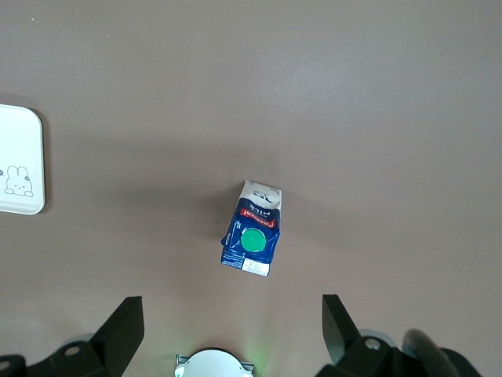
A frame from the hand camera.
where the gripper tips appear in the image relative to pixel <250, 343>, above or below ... Above.
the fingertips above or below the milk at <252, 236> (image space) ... Below.
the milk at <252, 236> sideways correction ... Right: 1.4 centimetres.
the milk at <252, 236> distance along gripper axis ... 25.2 centimetres.
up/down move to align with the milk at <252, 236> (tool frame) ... Down: 3.3 centimetres.
